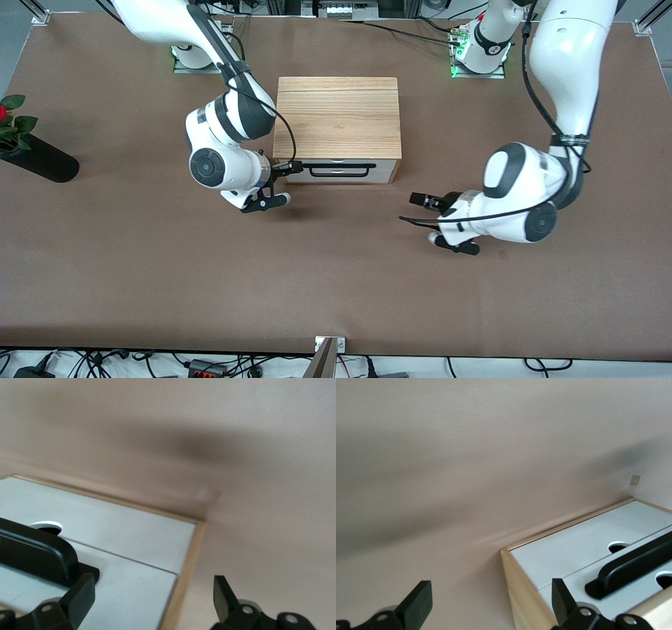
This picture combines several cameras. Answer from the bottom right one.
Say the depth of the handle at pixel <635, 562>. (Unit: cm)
26.9 cm
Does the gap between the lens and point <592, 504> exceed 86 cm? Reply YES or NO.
NO
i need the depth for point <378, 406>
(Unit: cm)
22.9 cm
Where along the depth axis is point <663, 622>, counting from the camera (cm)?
25.9 cm
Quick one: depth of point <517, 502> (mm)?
352 mm
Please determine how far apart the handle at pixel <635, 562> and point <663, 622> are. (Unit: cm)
7.8 cm
